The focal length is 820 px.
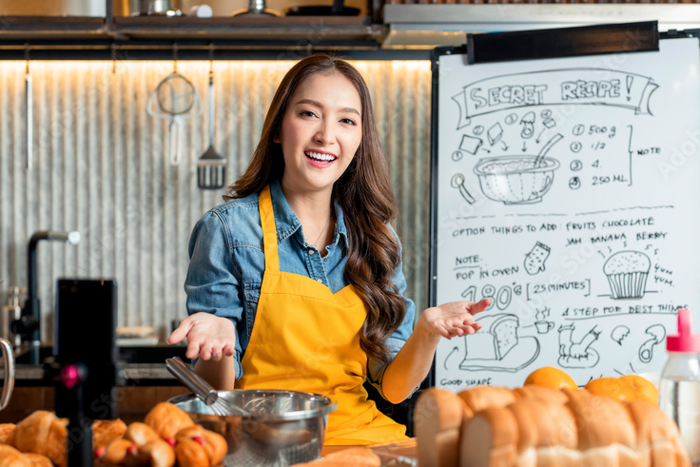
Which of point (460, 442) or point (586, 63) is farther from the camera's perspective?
point (586, 63)

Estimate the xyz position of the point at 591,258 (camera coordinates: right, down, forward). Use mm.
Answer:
(750, 78, 2570)

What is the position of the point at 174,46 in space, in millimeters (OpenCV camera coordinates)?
(-690, -735, 3237)

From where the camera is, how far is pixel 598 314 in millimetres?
2544

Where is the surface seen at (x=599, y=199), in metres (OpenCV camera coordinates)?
(0.78, -0.11, 2.60)

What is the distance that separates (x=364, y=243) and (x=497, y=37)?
1.09 metres

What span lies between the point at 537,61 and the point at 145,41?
1.53 meters

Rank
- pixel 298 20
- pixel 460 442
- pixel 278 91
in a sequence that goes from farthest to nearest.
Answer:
pixel 298 20 → pixel 278 91 → pixel 460 442

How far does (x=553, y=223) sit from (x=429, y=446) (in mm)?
1655

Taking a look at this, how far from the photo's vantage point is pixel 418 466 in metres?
1.16

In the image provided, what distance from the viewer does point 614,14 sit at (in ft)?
9.66

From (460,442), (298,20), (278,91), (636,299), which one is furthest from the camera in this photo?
(298,20)

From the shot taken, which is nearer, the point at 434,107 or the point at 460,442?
the point at 460,442

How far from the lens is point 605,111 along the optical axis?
2.63 metres

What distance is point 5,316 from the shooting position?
3307 millimetres

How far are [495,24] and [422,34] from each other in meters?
0.26

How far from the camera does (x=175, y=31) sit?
3053mm

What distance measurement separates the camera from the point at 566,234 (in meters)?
2.59

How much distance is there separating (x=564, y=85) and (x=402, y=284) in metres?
1.04

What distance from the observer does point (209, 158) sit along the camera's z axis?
330 centimetres

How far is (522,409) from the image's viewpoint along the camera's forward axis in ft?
3.28

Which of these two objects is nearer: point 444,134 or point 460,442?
point 460,442

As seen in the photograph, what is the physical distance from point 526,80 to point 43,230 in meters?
2.02
